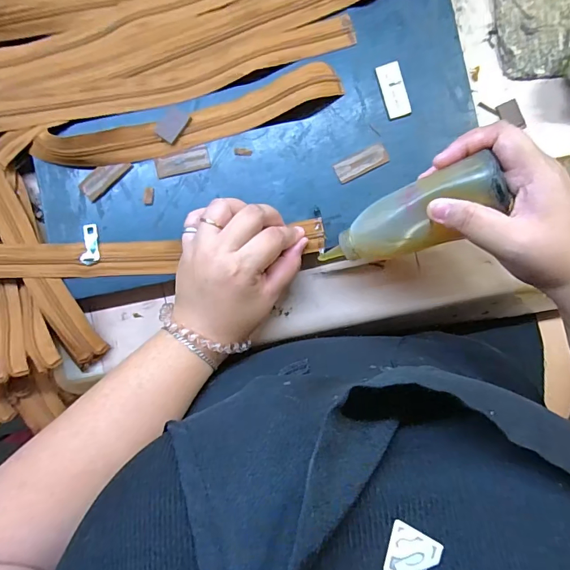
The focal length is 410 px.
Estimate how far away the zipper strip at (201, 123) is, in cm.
35.9
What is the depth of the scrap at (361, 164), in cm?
36.8
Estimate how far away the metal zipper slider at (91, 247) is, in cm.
36.6
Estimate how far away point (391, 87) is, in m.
0.364
